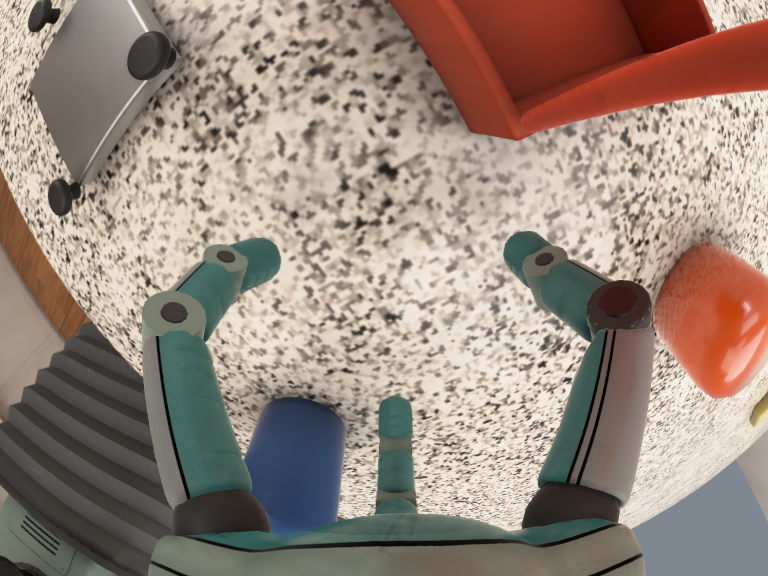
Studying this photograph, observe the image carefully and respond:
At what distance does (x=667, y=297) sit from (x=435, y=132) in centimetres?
18.6

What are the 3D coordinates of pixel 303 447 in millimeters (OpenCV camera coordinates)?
(-50, 99, 175)

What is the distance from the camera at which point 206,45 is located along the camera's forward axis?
0.100 m

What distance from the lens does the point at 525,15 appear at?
0.295 feet

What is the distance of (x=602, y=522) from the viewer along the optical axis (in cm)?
3.0

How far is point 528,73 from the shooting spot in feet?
0.342

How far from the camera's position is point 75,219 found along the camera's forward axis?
0.461ft

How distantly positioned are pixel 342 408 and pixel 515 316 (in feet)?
0.441

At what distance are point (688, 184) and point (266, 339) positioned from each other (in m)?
0.288

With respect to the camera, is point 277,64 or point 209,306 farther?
point 277,64

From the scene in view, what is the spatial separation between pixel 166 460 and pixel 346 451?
233 mm

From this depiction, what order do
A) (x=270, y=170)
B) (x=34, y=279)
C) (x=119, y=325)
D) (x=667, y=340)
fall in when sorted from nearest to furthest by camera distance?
(x=270, y=170), (x=667, y=340), (x=119, y=325), (x=34, y=279)

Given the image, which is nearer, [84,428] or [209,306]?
[209,306]

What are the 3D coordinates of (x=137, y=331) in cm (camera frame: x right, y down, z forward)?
(-18.7, 3.3, 18.6)

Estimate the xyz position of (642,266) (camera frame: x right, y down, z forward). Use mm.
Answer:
(165, -14, 154)

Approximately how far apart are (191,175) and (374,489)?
32.4cm

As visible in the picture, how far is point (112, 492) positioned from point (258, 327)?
32.5 centimetres

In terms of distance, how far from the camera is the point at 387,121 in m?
0.123

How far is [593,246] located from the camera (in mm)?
149

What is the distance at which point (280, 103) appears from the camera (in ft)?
0.388

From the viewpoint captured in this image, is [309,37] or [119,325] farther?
[119,325]

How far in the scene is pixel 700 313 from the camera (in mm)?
121

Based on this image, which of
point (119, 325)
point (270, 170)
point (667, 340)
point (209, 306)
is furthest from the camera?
point (119, 325)
